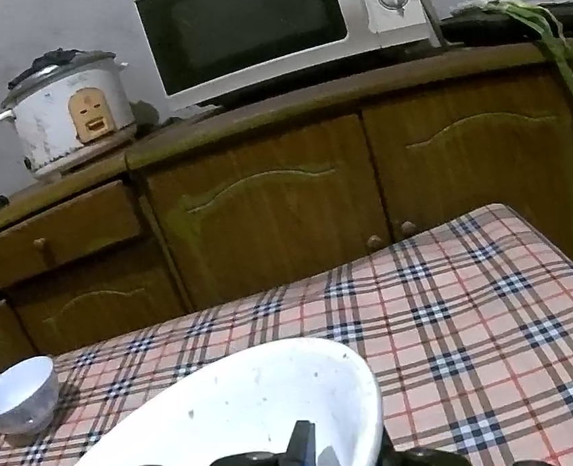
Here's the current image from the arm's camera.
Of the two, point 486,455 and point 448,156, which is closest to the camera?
point 486,455
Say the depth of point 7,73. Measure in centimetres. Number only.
127.3
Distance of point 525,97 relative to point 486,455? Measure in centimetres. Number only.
60.3
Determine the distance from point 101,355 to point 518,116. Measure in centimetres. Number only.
76.0
